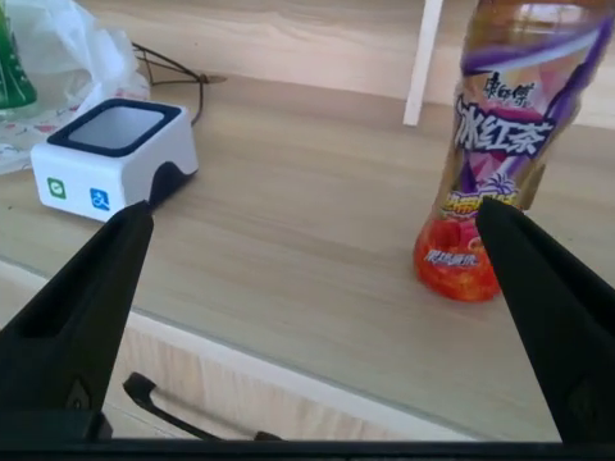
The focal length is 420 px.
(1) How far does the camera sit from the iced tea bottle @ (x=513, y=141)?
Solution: About 22.3 cm.
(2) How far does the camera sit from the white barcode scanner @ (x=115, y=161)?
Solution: About 32.4 cm.
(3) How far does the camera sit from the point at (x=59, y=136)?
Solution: About 35.4 cm.
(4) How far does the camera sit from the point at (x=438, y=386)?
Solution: About 23.3 cm.
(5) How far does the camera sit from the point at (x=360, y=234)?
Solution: About 34.1 cm.
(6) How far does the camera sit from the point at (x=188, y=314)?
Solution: About 27.1 cm.
